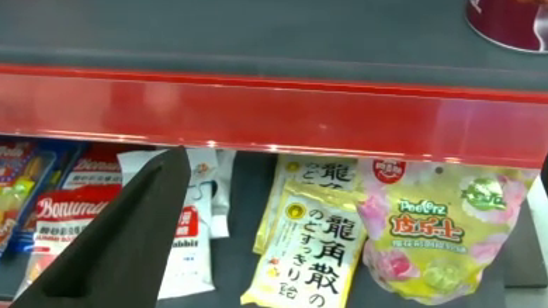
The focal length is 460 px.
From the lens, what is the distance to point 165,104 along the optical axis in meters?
0.259

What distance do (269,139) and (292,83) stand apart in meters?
0.035

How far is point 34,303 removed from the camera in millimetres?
77

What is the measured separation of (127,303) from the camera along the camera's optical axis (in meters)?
0.092

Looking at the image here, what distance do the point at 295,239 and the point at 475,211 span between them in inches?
9.81

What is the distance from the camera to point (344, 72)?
0.771ft

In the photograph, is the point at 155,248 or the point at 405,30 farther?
the point at 405,30

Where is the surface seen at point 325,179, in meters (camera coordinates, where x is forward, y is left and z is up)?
(0.682, -0.076, -0.038)

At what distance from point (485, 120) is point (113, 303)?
0.199 meters

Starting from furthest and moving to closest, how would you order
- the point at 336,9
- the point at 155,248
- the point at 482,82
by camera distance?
the point at 336,9 > the point at 482,82 > the point at 155,248

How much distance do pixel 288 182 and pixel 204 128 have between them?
1.414ft

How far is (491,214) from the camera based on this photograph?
44.7 centimetres

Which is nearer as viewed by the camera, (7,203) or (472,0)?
(472,0)

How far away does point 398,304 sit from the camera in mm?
572

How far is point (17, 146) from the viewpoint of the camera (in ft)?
2.584

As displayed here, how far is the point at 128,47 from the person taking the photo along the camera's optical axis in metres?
0.268

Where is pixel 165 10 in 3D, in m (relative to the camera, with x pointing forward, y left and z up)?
(0.290, 0.064, 0.085)

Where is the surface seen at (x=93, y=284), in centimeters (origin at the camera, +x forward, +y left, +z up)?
(8.2, 3.1, -2.2)

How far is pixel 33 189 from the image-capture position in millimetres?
739

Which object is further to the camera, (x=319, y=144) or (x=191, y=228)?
(x=191, y=228)

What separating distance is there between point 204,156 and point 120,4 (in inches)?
16.11

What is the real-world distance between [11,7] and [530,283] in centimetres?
107.1

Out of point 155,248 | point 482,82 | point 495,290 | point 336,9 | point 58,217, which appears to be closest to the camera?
point 155,248
